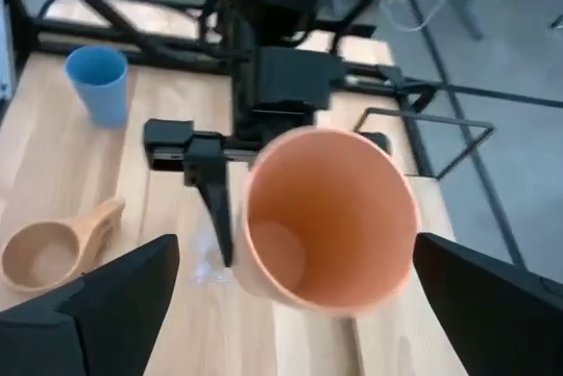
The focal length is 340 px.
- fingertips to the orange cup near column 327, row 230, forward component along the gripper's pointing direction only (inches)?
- 3.6 in
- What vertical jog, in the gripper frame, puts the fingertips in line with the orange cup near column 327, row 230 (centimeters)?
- down 4.2 cm
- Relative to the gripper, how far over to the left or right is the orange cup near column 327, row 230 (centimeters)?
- right 3.0 cm
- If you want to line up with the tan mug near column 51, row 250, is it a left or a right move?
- left
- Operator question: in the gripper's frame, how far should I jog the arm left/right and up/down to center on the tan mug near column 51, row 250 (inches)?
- left 11.4 in, down 6.8 in
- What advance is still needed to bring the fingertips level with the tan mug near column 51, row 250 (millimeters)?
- 287 mm
